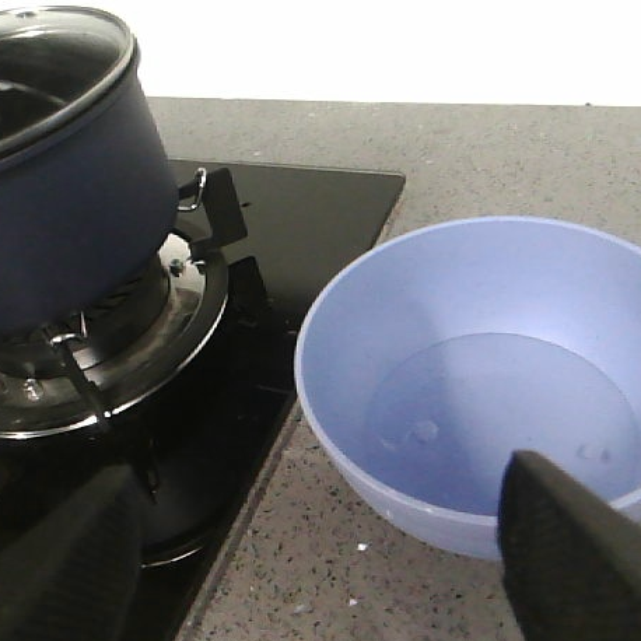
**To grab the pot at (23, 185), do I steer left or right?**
left

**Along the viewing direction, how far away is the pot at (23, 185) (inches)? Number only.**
10.6

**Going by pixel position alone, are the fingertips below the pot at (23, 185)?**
yes

